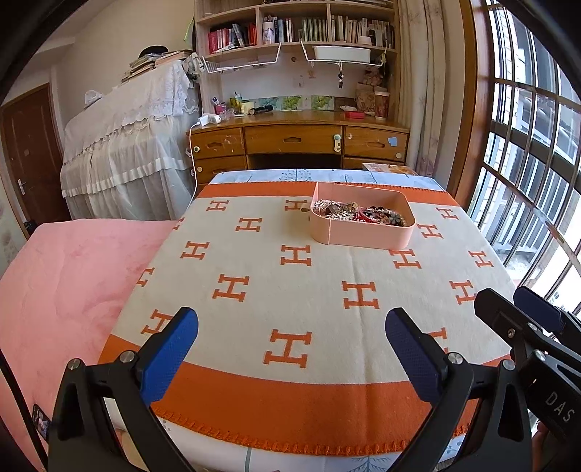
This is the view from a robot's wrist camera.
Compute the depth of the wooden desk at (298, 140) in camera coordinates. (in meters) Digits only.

1.010

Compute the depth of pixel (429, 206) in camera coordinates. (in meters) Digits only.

0.434

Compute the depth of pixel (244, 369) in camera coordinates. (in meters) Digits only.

0.209

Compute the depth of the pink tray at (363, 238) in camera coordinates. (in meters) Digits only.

0.334

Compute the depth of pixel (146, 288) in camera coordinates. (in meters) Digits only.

0.298

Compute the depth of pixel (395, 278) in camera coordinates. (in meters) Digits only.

0.291

